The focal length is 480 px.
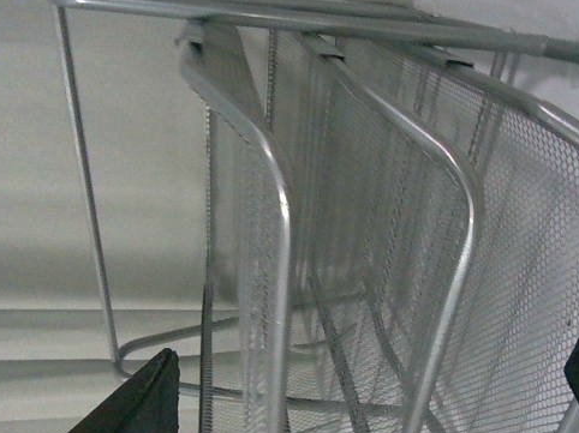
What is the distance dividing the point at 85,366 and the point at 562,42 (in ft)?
1.72

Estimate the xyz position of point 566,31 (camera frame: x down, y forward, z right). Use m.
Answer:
(-0.097, 0.246, 0.145)

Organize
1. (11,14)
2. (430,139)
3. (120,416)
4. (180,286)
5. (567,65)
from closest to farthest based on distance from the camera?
(120,416)
(430,139)
(567,65)
(11,14)
(180,286)

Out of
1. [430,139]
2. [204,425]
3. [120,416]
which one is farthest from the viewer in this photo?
[204,425]

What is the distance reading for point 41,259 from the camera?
481mm

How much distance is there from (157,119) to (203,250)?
0.15 meters

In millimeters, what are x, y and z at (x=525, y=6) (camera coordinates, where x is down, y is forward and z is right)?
(-123, 278, 139)

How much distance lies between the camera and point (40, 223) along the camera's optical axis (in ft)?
1.54

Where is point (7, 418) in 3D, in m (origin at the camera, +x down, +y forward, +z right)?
(0.224, 0.531, -0.311)

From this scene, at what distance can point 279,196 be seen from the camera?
0.428 feet

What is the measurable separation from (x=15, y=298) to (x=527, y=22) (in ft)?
1.64

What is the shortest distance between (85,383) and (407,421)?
46.4 cm

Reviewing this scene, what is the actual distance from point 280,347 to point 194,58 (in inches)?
4.10

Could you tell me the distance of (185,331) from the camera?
51.0cm

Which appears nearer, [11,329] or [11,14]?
[11,14]

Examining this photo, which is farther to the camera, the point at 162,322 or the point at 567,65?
the point at 162,322

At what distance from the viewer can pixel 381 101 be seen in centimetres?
15.1

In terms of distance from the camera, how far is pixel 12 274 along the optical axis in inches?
18.92

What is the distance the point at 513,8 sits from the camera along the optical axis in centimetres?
28.9

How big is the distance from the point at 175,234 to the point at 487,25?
0.35 metres

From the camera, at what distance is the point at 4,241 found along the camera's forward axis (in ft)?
1.55

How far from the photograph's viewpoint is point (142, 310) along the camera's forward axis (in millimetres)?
508

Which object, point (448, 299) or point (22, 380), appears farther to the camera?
point (22, 380)
